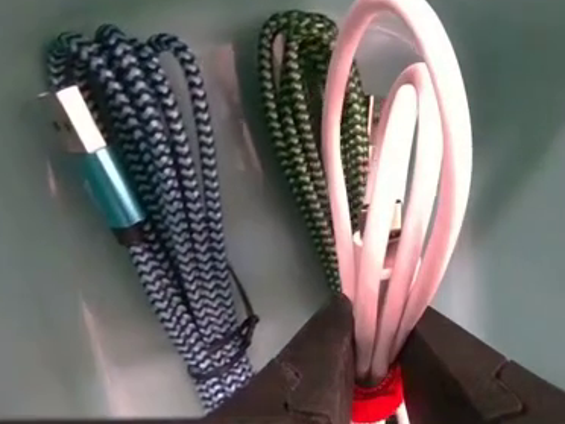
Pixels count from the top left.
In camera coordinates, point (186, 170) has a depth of 11.0 cm.
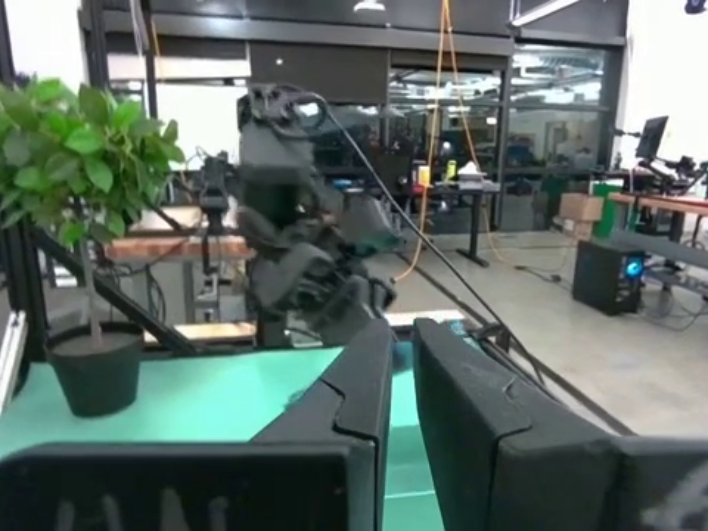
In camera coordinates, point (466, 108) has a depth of 467.8 cm.
